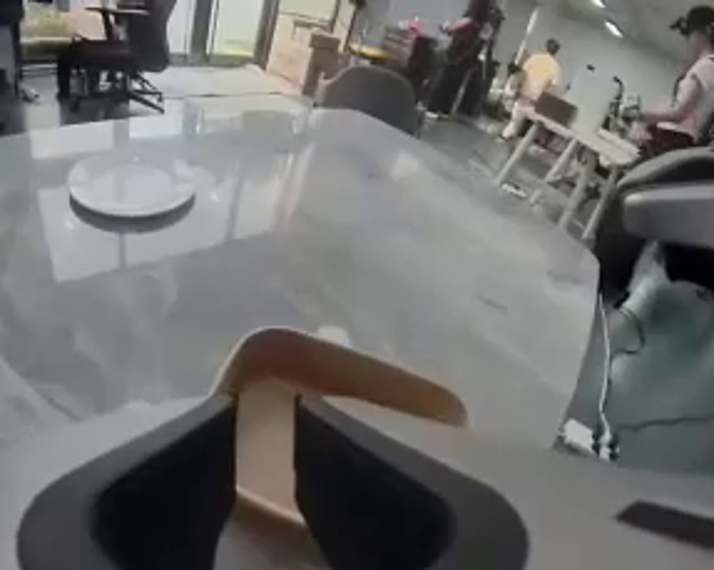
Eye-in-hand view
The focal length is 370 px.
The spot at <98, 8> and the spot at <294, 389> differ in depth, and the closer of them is the spot at <294, 389>.
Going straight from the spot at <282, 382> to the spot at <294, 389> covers 11 mm.
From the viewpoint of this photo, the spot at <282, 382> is 278 mm away.
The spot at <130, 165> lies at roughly 397 mm from the camera.
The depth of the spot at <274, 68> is 3565 mm.
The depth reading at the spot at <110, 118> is 1906 mm.
